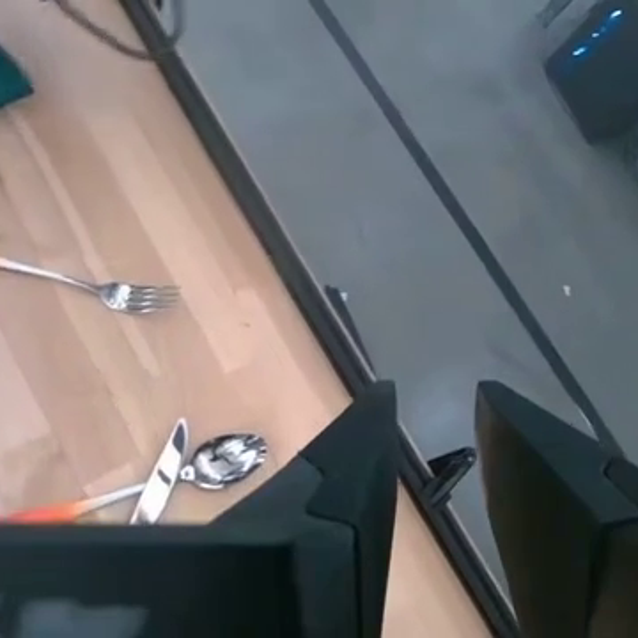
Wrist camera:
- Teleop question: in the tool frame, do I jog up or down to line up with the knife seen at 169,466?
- Down.
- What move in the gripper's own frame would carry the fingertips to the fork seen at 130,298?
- 22.1 centimeters to the left, then 10.7 centimeters down, then 37.7 centimeters forward.
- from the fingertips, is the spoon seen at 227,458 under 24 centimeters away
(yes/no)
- No.
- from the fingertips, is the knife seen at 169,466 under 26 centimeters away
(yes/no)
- No.
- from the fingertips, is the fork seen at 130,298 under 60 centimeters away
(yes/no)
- Yes.
